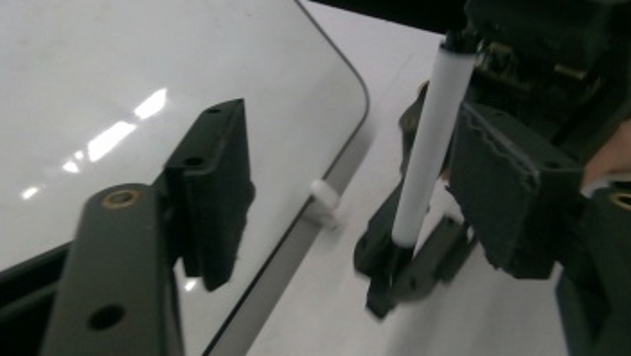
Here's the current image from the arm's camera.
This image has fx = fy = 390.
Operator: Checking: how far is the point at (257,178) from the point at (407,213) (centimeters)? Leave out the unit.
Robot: 11.3
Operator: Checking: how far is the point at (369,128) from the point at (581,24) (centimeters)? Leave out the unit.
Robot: 23.4
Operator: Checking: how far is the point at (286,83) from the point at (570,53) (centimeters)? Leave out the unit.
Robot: 17.6
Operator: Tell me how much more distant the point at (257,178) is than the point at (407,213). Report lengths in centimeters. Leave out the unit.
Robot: 9.1
